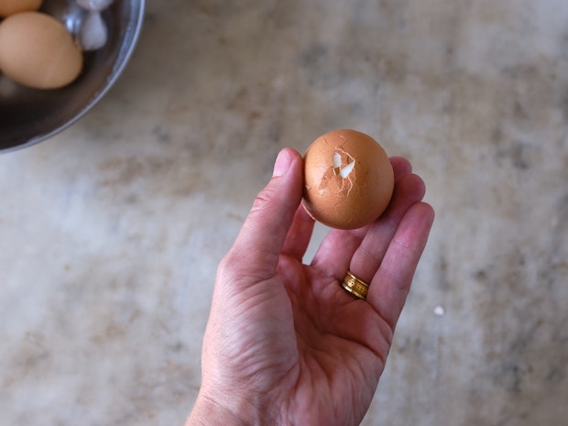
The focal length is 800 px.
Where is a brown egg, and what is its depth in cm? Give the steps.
Pixel: (346, 180)
Endpoints: (344, 129), (348, 228)
Span in pixels = sqrt((348 - 344)^2 + (228 - 129)^2) = 99 px
Physical span: about 4.8 cm
Distance from the camera = focal length * physical span / span in pixels = 800 * 4.8 / 99 = 38.8 cm
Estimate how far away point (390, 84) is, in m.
0.513
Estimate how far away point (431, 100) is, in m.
0.513
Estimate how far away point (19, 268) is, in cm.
48.0
